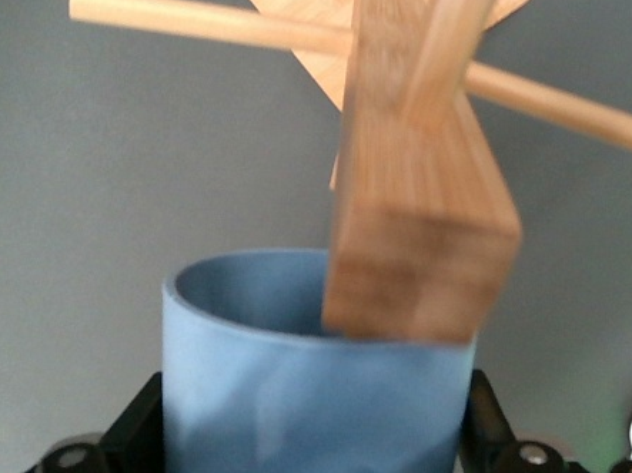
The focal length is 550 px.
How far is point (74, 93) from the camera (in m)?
0.42
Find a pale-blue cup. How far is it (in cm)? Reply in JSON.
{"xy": [308, 435], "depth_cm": 10.7}
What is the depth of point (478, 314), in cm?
9.3
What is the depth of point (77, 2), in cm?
14.1
